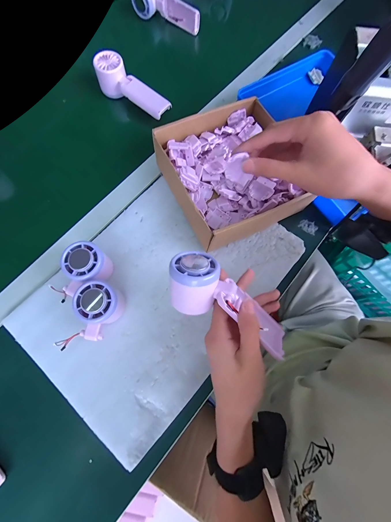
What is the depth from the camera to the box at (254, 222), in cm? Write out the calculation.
Opposite edges: (199, 112), (263, 229)
Actual span parallel to the image plane ≈ 22.2 cm
Span in pixels = √((263 - 199)² + (229 - 112)²) = 133 px
Focal length ≈ 230 px
Depth = focal length × actual span / span in pixels = 230 × 22.2 / 133 = 38.4 cm
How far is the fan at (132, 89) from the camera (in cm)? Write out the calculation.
Opposite edges: (93, 57), (159, 119)
Actual span parallel to the image plane ≈ 17.6 cm
Span in pixels = √((159 - 93)² + (119 - 57)²) = 91 px
Depth = focal length × actual span / span in pixels = 230 × 17.6 / 91 = 44.5 cm
